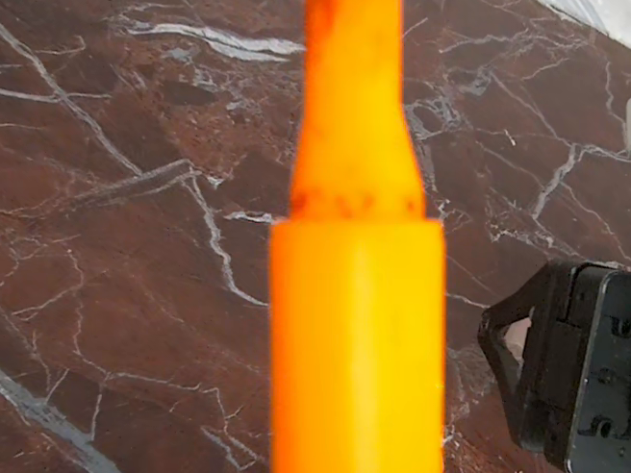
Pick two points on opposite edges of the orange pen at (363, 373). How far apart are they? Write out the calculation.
Actual size ≈ 1.4 cm
Edges: (271, 373), (444, 373)
Size in the image = 444 − 271 = 173 px
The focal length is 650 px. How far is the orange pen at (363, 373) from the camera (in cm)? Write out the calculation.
Depth = focal length × actual size / size in the image = 650 × 1.4 / 173 = 5.3 cm
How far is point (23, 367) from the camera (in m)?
0.246
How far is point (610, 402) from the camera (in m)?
0.215
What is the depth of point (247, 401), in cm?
27.3
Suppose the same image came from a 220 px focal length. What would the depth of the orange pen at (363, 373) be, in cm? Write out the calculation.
Depth = focal length × actual size / size in the image = 220 × 1.4 / 173 = 1.8 cm
